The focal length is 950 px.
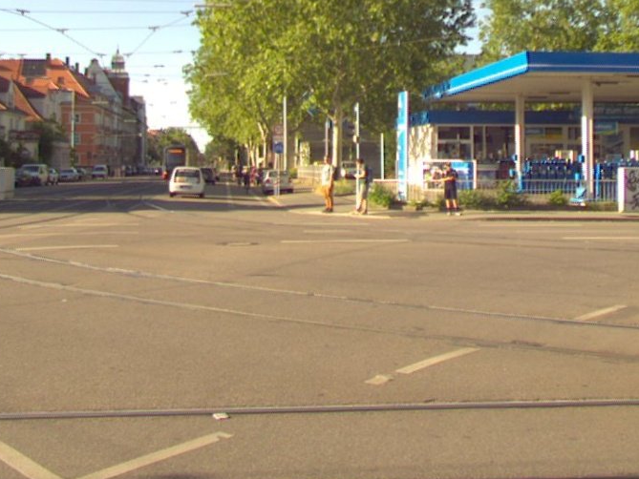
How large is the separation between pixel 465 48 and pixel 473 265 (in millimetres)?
37580

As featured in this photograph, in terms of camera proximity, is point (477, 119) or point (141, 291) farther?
point (477, 119)

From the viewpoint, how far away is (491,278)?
12.9 metres

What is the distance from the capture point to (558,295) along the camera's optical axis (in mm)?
11253

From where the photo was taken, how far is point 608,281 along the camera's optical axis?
12.5 m

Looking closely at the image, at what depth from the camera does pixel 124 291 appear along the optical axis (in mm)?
11899

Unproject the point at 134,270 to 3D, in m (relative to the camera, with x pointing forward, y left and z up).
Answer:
(14.48, 2.79, -0.44)

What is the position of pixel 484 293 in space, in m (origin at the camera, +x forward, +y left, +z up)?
(11.23, -1.92, -0.60)

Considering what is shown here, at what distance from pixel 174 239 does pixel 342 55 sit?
2625 cm

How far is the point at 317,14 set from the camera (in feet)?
149

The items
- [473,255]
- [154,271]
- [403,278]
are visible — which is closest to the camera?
[403,278]

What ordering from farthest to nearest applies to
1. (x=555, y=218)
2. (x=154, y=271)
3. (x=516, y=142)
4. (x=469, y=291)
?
1. (x=516, y=142)
2. (x=555, y=218)
3. (x=154, y=271)
4. (x=469, y=291)

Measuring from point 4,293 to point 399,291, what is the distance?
481 centimetres

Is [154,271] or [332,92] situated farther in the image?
[332,92]

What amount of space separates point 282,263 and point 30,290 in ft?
13.7

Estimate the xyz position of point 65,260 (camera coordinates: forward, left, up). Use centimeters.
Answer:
(1604, 424, -34)

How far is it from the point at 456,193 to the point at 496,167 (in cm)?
2040

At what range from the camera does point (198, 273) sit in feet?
45.6

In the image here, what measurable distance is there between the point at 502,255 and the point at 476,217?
14000mm

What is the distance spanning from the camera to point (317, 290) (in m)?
11.8

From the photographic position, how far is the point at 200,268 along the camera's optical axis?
14.4 m

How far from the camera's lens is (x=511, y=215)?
3064cm

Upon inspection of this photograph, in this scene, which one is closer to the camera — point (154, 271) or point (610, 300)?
point (610, 300)
